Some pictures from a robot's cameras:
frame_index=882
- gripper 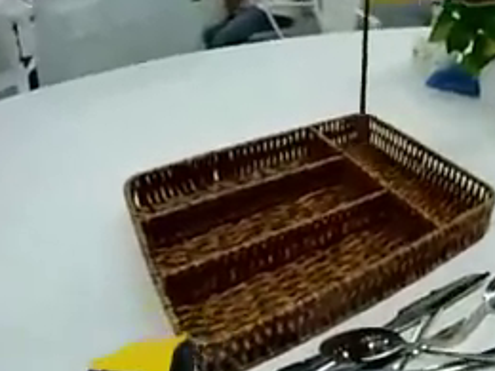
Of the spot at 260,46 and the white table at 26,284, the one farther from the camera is the spot at 260,46.
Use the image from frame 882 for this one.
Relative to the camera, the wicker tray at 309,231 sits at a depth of 0.381 m.
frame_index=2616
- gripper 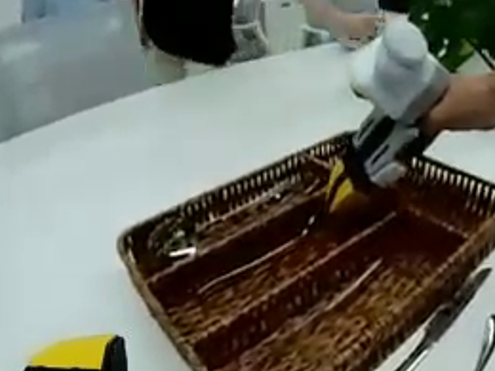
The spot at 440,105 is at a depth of 0.312 m.
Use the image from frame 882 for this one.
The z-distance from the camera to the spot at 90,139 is 0.661 m.
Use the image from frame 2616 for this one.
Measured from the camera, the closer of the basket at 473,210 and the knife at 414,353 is the knife.
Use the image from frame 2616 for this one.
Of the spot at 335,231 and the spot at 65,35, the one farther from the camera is the spot at 65,35.
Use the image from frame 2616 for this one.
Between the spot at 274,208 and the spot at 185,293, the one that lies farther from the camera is the spot at 274,208.
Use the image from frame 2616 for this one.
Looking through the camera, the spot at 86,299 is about 0.400 m away.
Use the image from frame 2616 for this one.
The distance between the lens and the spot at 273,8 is 2.629 m.
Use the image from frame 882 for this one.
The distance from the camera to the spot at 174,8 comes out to 1.040 m.
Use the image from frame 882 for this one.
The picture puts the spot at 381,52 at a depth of 0.979 m.
